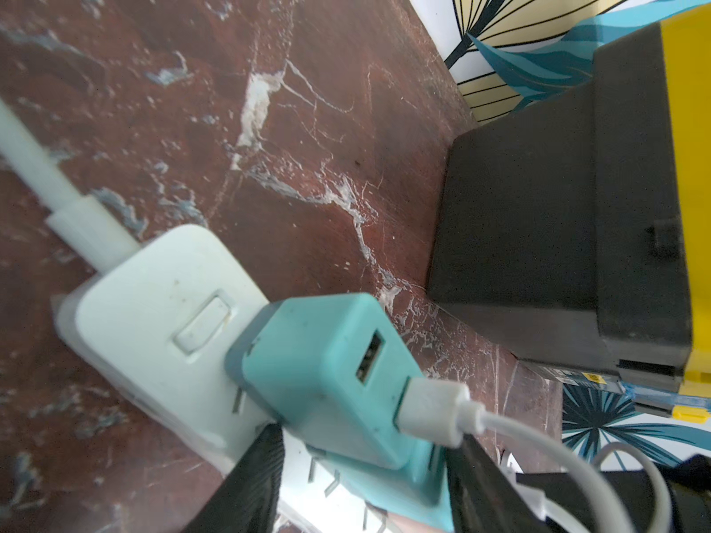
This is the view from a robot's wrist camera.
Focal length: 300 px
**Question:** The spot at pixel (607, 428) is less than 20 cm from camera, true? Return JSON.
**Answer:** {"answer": false}

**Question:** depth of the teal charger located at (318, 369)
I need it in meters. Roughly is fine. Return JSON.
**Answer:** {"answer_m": 0.06}

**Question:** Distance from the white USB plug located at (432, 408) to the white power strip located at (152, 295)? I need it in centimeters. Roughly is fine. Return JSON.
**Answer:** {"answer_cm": 7}

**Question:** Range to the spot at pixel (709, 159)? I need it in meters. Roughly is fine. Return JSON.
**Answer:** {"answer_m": 0.12}

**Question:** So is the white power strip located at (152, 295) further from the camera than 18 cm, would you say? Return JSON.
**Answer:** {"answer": false}

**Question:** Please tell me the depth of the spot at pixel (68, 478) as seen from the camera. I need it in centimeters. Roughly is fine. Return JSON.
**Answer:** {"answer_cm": 9}

